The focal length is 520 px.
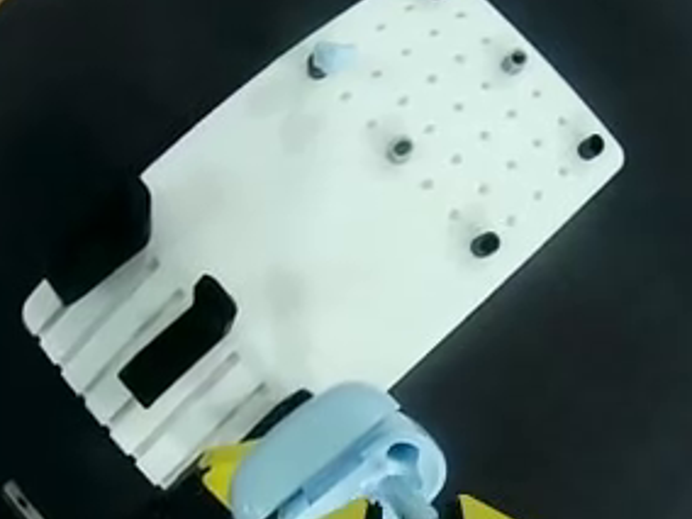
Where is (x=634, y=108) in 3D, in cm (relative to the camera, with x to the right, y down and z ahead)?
(16.2, -9.3, 25.6)

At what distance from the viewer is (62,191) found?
0.24 metres

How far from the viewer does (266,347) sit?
234mm

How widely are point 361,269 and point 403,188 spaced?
0.04m

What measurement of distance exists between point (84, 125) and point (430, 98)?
184mm

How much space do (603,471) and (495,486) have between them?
0.06m

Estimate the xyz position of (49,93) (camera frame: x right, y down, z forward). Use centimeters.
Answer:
(-17.3, -9.8, 25.1)

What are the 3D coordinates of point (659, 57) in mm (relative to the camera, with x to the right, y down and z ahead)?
(186, -133, 260)

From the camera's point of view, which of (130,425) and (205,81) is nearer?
(130,425)

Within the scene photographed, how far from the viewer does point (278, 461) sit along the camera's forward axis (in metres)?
0.11

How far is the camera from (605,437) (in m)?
0.24

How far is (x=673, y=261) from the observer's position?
24.9 cm

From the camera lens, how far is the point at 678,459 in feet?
0.78

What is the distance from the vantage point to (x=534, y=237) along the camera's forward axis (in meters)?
0.24

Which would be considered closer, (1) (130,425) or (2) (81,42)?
(1) (130,425)

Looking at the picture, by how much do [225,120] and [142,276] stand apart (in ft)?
0.28

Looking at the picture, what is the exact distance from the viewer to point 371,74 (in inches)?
9.77

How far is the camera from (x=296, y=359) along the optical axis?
0.23m

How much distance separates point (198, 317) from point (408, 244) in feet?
0.33

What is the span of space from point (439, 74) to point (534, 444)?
0.645ft
